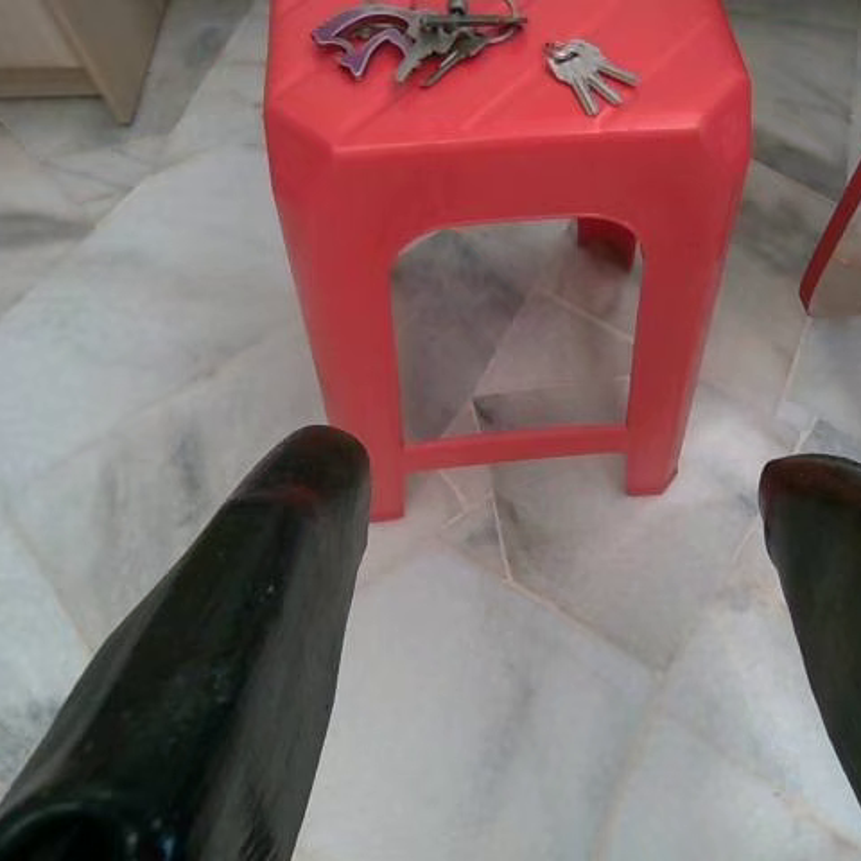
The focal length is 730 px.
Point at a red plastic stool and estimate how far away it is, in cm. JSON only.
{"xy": [379, 162], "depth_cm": 35.9}
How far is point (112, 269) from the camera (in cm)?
86.7
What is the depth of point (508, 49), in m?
0.385
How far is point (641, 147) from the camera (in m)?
0.369
